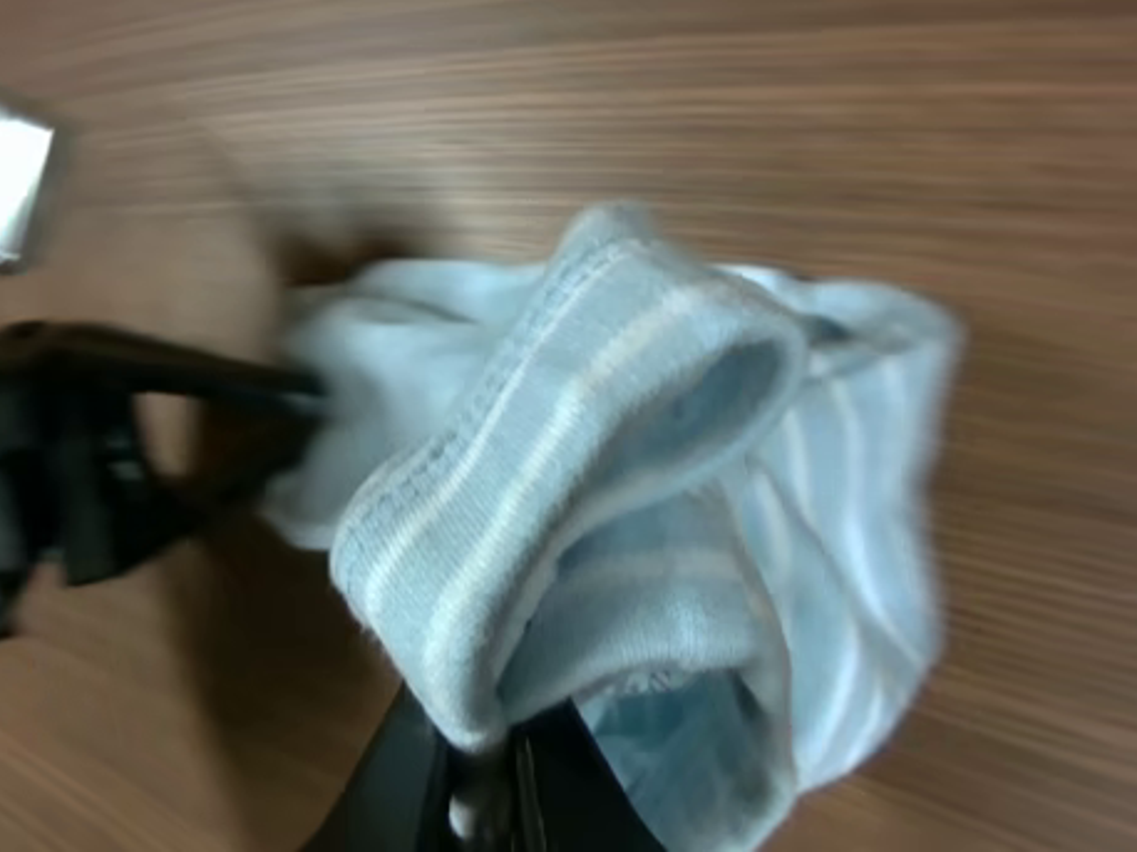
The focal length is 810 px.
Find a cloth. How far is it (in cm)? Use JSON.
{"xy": [534, 381], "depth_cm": 8.0}
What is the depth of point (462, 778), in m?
0.073
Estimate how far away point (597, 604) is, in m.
0.090
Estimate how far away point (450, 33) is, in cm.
23.3
